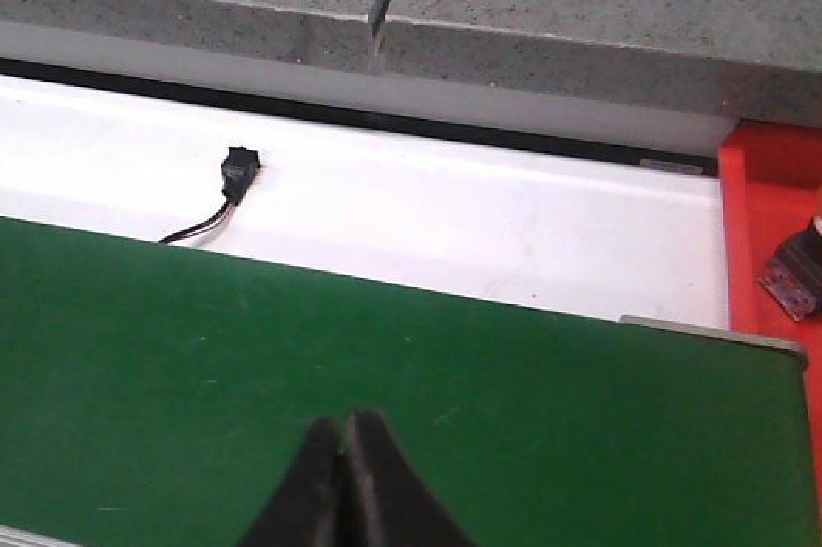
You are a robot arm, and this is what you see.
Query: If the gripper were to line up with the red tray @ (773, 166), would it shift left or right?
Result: right
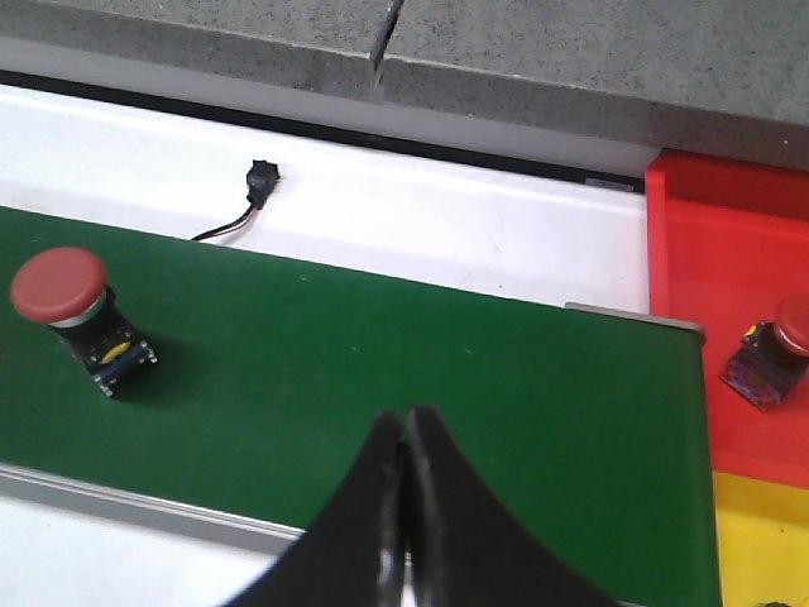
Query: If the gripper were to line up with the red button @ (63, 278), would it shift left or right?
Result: left
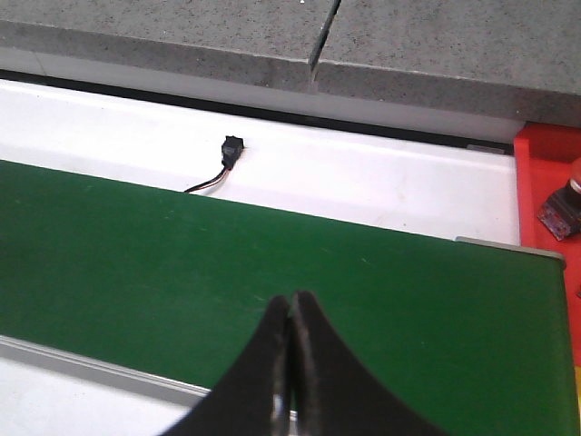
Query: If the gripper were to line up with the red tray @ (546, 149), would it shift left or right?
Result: right
